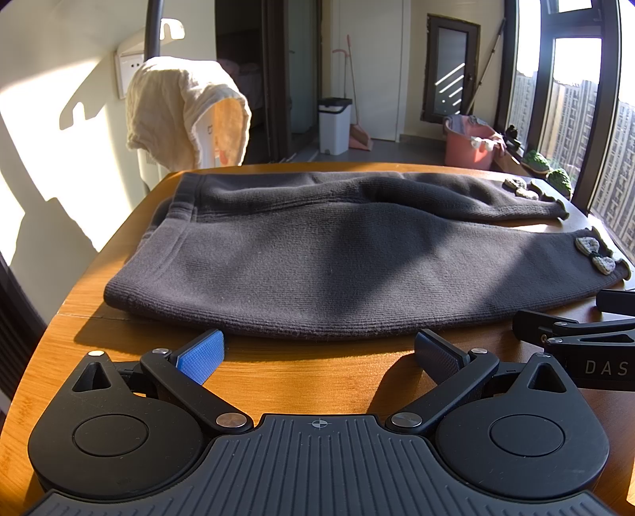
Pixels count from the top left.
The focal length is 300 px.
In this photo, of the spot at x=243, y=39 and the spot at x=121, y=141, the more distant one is the spot at x=243, y=39.
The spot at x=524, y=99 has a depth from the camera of 155.7 centimeters.
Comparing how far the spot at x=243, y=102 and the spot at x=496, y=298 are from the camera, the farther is the spot at x=243, y=102.
